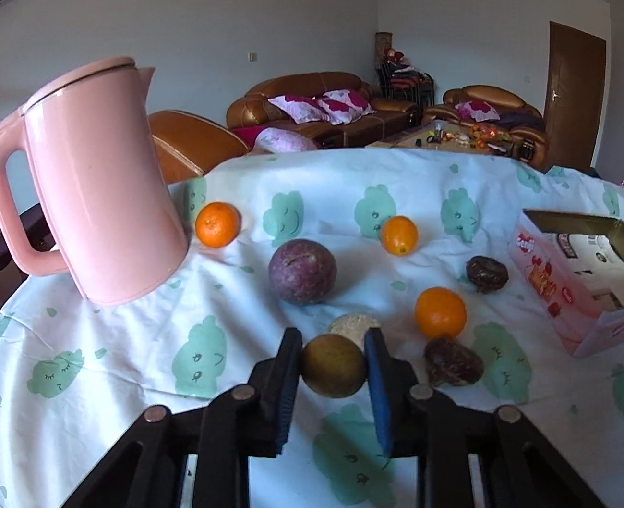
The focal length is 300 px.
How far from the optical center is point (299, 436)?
136 mm

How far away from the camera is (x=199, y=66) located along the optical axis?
1.951 m

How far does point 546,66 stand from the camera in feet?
7.811

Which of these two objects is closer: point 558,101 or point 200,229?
point 200,229

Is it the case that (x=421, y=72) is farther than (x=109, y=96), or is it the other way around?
(x=421, y=72)

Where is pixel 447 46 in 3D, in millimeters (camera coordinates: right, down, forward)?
(1876, -3018, 3112)

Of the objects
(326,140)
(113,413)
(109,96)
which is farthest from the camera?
(326,140)

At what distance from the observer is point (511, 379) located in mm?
146

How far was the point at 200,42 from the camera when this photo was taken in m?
1.842

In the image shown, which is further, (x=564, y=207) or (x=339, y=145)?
(x=339, y=145)

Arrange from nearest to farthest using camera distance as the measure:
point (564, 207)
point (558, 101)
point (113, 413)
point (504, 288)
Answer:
point (113, 413), point (504, 288), point (564, 207), point (558, 101)

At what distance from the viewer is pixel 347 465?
12.1 centimetres

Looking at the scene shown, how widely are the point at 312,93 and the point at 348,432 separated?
118.39 inches

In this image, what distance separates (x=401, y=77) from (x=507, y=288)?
4095mm

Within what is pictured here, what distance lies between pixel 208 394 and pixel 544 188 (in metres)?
0.404

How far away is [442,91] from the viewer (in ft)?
11.586

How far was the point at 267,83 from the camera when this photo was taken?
2.393 m

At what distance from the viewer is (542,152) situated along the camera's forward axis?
7.710ft

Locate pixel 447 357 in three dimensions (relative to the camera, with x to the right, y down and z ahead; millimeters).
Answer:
(72, 56, 139)

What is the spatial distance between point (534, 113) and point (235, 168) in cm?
400.7

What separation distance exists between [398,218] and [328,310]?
11.0 centimetres

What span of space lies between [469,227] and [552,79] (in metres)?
4.445

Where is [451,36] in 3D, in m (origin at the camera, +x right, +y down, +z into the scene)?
(1.921, -3.151, 2.988)
